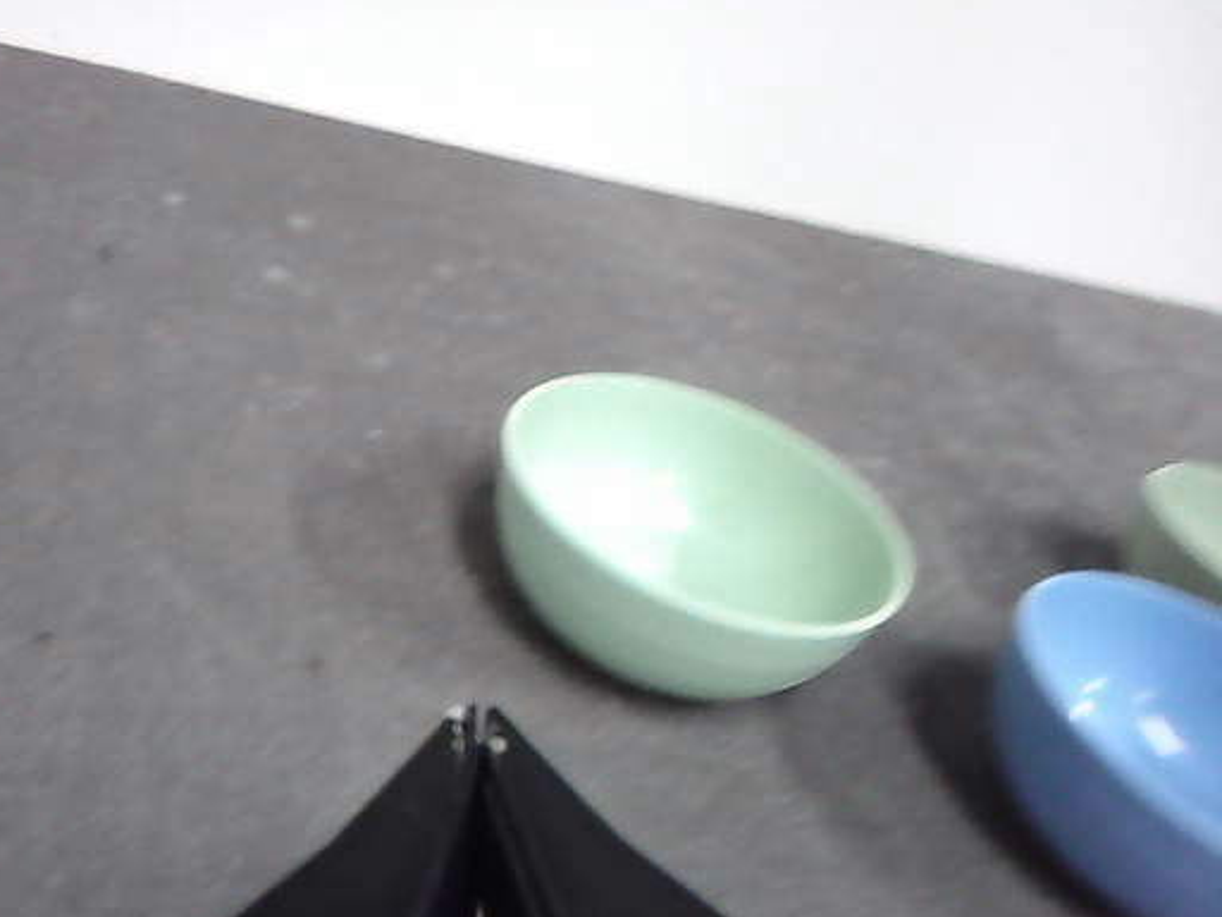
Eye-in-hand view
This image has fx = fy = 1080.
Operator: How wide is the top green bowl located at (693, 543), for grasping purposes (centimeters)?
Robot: 12 cm
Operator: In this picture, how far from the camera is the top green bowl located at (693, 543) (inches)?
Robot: 16 in
